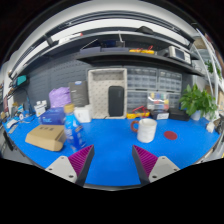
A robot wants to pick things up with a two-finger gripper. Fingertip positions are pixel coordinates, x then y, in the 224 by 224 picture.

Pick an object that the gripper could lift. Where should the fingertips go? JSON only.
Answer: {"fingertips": [[137, 126], [156, 129]]}

